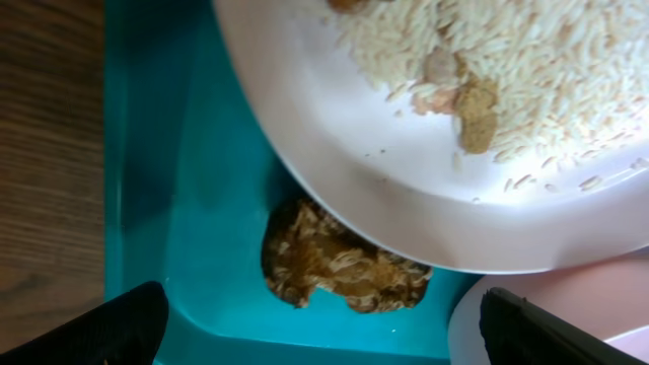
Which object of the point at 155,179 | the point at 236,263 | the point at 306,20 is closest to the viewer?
the point at 306,20

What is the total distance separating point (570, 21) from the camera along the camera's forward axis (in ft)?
0.277

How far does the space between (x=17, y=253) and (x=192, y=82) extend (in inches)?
3.79

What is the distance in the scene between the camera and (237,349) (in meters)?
0.156

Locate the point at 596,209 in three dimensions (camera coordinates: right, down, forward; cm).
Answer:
(9.4, 0.9, 11.3)

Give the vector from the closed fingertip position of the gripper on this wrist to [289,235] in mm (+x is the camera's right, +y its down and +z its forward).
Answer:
(-10, -17, 8)

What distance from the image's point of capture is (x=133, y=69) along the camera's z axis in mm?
89

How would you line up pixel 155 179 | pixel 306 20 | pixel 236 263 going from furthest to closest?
pixel 236 263, pixel 155 179, pixel 306 20

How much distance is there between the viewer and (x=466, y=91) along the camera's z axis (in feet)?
0.304

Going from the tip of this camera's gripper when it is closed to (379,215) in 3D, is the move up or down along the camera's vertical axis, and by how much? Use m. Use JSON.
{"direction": "up", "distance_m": 0.024}

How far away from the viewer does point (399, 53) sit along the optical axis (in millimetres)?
86

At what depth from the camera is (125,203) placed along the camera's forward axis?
0.102 meters

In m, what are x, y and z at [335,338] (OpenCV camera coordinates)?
(0.005, 0.076, 0.162)

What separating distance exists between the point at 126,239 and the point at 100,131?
0.113 feet

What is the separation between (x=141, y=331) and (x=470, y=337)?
12.2cm

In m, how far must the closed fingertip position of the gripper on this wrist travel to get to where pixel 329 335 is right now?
0.077

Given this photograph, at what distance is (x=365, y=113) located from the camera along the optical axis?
3.68 inches

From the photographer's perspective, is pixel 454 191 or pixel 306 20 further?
pixel 454 191

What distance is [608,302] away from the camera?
0.099m

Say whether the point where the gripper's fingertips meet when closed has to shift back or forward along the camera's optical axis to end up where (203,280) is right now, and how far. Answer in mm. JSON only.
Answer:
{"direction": "forward", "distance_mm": 38}

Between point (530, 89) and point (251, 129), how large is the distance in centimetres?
8.2

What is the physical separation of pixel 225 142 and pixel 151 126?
0.071 ft

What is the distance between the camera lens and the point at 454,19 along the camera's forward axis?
8.2cm

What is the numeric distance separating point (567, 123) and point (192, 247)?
13.4cm

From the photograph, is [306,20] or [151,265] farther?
[151,265]

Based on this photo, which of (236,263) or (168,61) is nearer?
(168,61)

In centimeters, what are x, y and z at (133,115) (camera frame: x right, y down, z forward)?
(-5.6, -2.0, 9.5)
